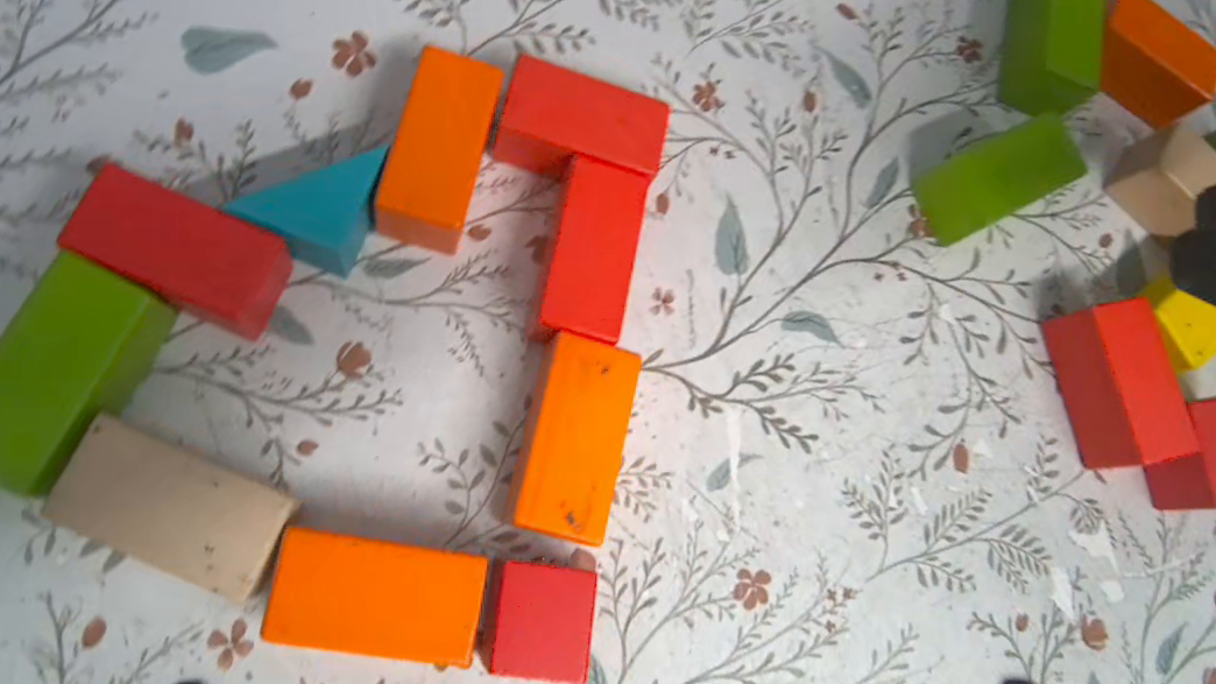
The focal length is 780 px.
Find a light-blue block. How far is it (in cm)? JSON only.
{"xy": [315, 210], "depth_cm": 25.0}
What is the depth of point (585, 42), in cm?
32.2
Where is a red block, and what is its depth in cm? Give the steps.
Position in the image: (183, 249)
Edge pixels: (156, 293), (199, 203)
Size in the image = √((199 − 156)² + (293 − 203)²) = 100 px
Real size ≈ 2.8 cm
Depth = focal length × real size ÷ size in the image = 780 × 2.8 ÷ 100 = 21.8 cm
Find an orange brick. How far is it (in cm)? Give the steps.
Position in the image: (424, 191)
Edge pixels: (396, 137), (480, 162)
Size in the image = √((480 − 396)² + (162 − 137)²) = 88 px
Real size ≈ 2.9 cm
Depth = focal length × real size ÷ size in the image = 780 × 2.9 ÷ 88 = 25.7 cm
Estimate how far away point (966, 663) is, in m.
0.29
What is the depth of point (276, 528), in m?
0.22
